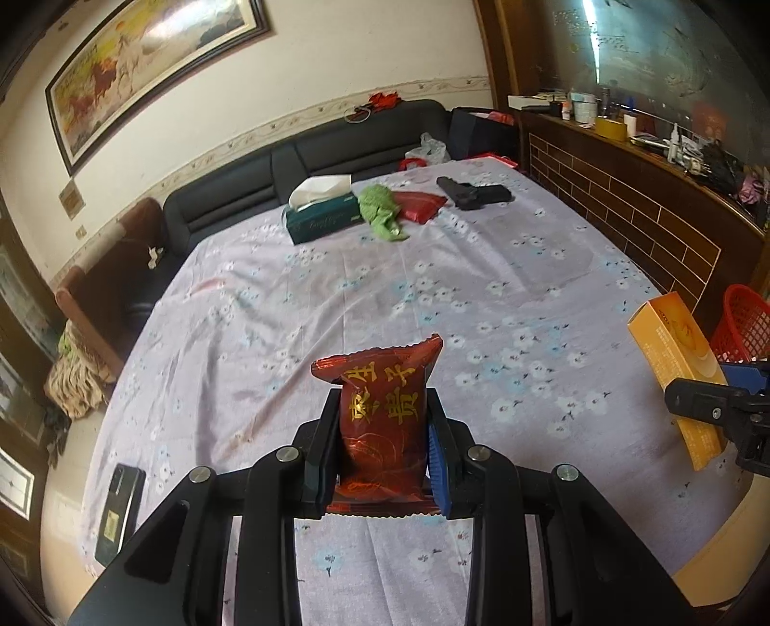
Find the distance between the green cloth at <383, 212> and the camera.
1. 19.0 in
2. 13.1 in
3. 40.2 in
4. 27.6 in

1

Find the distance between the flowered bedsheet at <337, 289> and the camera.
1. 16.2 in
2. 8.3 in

1

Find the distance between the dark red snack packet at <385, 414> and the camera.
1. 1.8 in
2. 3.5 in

2

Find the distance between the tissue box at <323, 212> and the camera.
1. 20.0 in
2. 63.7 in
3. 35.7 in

1

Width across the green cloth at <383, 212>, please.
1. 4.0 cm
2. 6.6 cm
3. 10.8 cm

2

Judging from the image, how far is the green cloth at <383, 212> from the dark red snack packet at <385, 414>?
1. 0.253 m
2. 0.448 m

2

